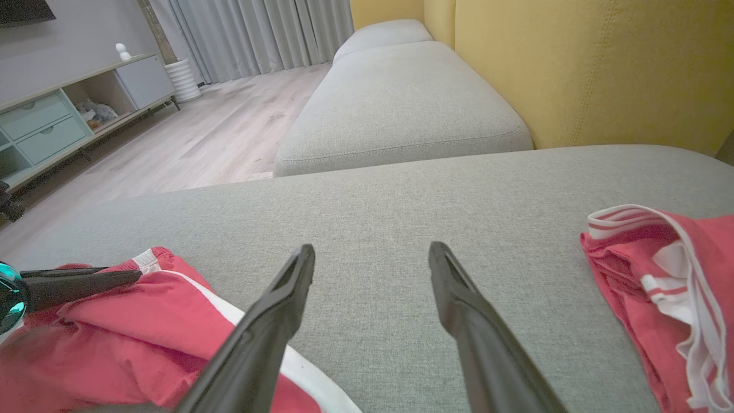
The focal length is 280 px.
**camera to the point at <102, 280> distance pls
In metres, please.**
0.238 metres

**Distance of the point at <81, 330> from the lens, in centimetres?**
21.7 centimetres

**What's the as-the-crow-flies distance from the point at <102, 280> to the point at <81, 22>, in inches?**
125.3 inches

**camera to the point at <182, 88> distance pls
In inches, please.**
108.5 inches

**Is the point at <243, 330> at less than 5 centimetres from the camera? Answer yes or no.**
no

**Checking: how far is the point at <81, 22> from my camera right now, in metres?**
2.051 metres

